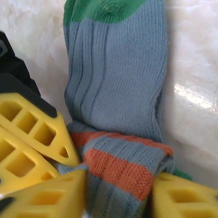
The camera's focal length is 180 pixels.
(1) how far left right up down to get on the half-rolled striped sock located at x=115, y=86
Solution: Roughly 0.00 m left and 0.04 m up.
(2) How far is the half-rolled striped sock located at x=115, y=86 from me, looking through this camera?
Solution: 0.12 m, roughly.
